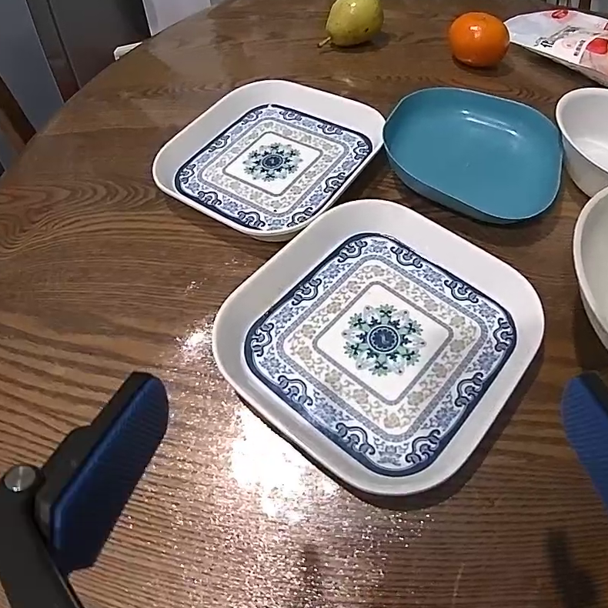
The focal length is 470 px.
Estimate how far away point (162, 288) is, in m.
0.273
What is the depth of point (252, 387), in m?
0.226
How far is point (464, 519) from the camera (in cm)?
19.0
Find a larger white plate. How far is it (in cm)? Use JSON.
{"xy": [379, 342], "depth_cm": 24.9}
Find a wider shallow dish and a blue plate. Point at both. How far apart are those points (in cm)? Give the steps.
Wider shallow dish: at (272, 154), depth ≈ 34.7 cm
Blue plate: at (482, 154), depth ≈ 34.5 cm
Gap across the image ≈ 15.8 cm
Depth gap = 34.7 - 34.5 = 0.2 cm
Distance = √(gap across the image² + depth gap²) = √(15.8² + 0.2²) = 15.8 cm
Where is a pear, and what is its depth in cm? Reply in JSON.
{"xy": [353, 21], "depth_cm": 43.5}
